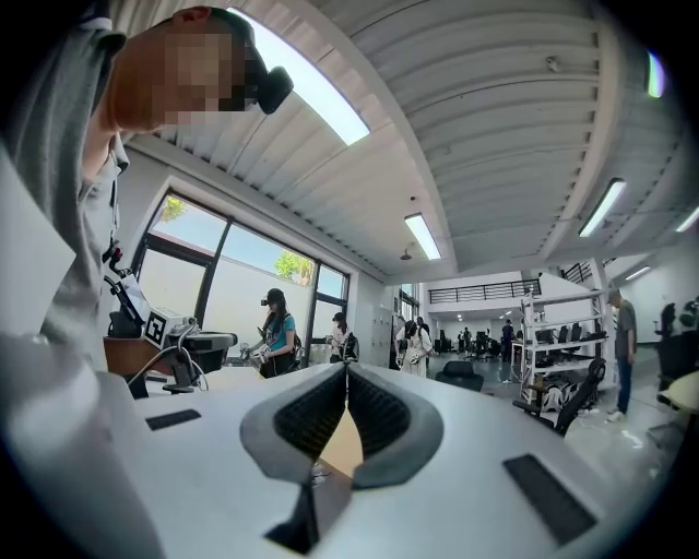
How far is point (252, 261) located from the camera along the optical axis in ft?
7.29

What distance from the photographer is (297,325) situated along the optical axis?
8.920 feet

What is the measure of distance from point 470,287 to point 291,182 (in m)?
5.08

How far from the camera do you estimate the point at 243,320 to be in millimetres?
2053

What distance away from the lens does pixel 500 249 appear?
245.9 centimetres

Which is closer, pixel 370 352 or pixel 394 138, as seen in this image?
pixel 394 138

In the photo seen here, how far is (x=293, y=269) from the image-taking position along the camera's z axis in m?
2.75

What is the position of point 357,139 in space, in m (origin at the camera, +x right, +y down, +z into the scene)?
(0.068, -1.011, 0.939)

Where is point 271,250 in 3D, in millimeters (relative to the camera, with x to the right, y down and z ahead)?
(-1213, -527, 2461)

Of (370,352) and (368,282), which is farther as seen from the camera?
(368,282)

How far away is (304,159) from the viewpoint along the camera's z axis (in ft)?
4.77

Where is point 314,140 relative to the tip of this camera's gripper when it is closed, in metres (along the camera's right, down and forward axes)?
(-0.307, -1.385, 1.129)

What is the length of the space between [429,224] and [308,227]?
1859mm

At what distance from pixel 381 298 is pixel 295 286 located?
2.31m

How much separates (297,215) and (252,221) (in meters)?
0.66

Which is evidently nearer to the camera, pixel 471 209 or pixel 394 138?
pixel 394 138

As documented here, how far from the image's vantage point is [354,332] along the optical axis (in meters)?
3.26

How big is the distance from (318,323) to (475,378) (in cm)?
251.9

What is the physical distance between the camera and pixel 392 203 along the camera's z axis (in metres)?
1.96

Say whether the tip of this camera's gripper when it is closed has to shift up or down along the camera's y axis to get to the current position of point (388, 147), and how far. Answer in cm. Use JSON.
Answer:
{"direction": "up", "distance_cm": 130.9}

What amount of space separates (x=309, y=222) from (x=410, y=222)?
5.107ft

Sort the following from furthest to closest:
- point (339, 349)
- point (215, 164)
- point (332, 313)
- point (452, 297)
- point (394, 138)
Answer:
point (452, 297) → point (332, 313) → point (339, 349) → point (215, 164) → point (394, 138)

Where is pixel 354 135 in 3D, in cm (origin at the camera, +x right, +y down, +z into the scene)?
(4.5, -102.2, 91.8)

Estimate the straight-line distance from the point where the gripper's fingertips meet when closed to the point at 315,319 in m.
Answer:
2.98

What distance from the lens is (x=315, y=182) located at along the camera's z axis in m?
1.75

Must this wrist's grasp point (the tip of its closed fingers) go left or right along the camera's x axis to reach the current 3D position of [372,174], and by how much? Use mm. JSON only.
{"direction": "right", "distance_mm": 274}

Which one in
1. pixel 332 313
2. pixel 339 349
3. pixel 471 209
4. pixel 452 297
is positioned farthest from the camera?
pixel 452 297
